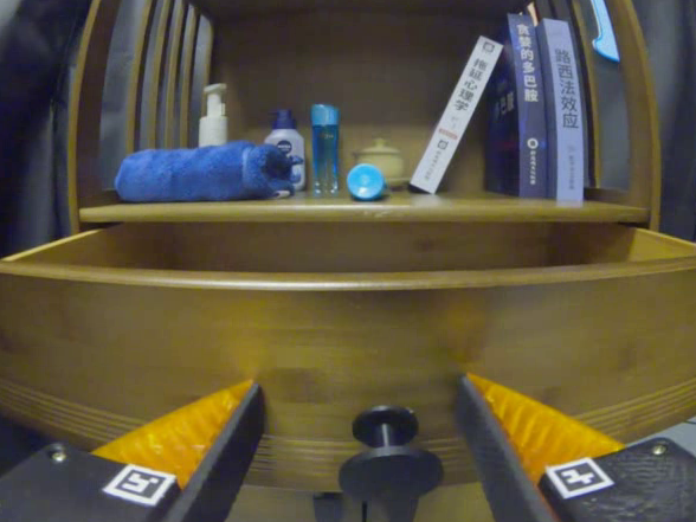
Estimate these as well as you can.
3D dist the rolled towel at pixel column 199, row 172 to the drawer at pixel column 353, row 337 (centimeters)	27.1
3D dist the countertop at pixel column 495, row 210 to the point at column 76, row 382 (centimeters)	31.8
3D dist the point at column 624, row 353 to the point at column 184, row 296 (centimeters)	20.8
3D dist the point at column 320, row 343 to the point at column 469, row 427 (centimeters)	7.0
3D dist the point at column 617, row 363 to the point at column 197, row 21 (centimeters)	68.3
